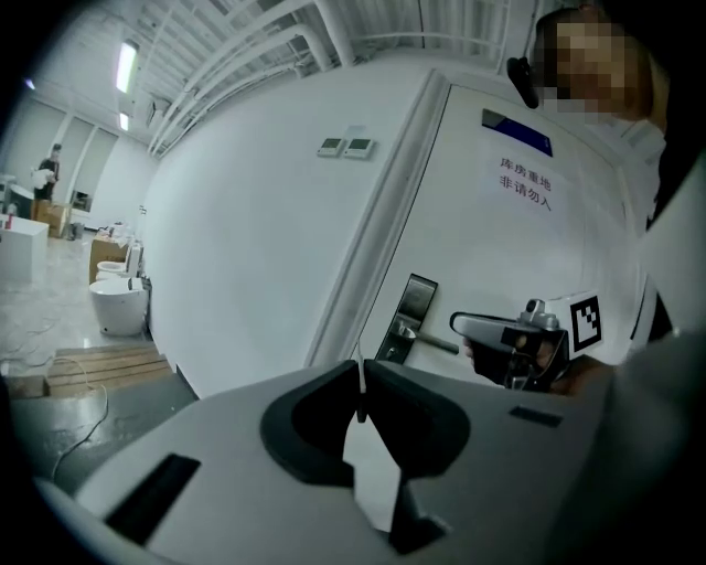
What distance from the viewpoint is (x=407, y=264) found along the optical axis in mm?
412

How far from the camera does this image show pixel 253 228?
58.1cm

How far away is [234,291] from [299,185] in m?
0.481

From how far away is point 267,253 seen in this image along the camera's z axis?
543mm

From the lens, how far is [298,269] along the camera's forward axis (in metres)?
0.497

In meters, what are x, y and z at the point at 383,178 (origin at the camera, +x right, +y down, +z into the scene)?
(0.078, -0.283, 0.414)

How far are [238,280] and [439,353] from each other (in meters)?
0.722

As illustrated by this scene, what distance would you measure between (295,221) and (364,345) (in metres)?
0.444

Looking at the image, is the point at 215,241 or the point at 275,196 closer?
the point at 275,196

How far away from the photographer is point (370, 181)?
45.5cm

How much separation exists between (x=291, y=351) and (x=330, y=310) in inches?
7.85

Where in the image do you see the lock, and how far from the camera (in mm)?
[410, 319], 388 mm

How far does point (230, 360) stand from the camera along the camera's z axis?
0.567 m

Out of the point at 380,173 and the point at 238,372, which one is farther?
the point at 238,372

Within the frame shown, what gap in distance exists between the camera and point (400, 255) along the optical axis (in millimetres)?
418

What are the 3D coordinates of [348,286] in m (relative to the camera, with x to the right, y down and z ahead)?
(-0.018, 0.014, 0.421)

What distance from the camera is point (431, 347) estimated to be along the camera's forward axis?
0.376 m

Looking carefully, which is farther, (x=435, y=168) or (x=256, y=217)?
(x=256, y=217)

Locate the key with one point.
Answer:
(359,353)
